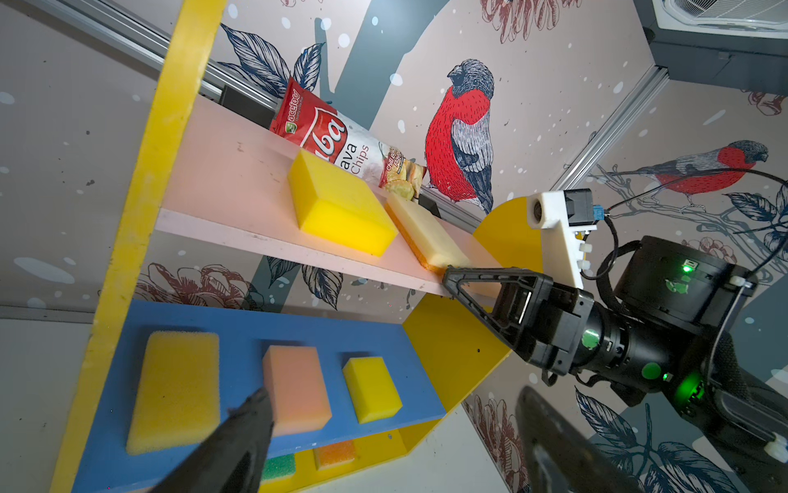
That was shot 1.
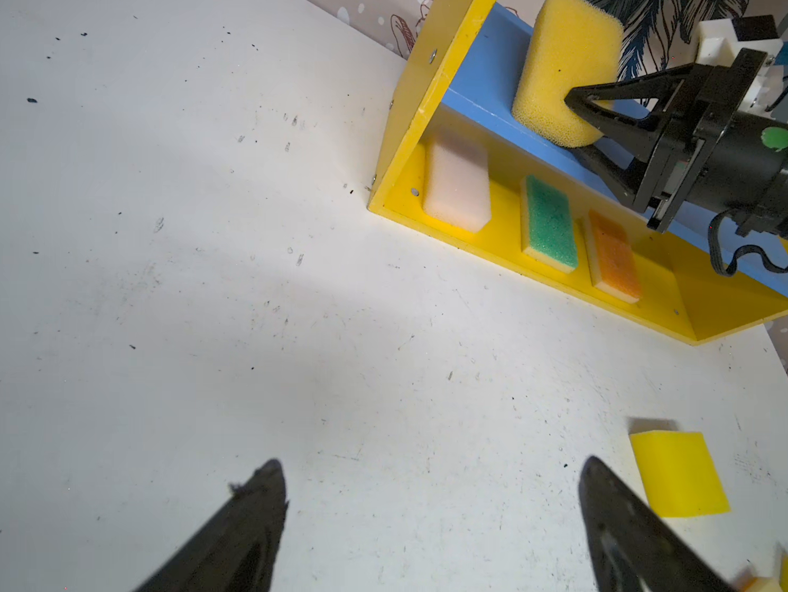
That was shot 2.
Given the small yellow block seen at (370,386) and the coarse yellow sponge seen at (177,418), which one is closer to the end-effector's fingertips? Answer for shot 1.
coarse yellow sponge
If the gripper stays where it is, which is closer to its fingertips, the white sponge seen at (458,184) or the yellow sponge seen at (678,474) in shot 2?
white sponge
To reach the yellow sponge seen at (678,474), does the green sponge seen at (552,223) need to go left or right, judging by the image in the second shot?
right
